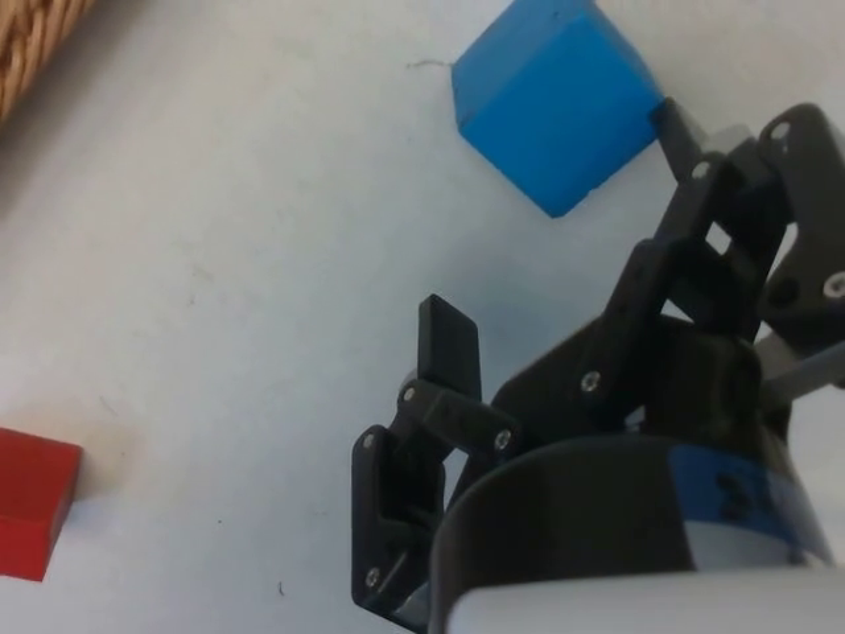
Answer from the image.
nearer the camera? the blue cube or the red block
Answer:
blue cube
